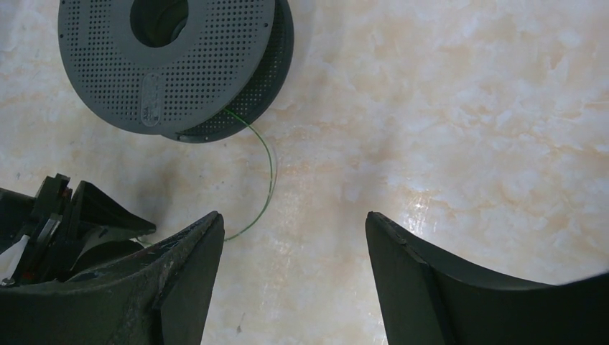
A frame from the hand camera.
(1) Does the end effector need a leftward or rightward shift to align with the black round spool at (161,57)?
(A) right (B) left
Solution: B
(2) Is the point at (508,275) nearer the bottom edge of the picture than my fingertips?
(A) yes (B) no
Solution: A
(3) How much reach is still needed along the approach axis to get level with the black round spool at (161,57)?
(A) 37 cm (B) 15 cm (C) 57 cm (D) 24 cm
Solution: B
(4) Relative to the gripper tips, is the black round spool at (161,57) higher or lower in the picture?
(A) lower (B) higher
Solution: B
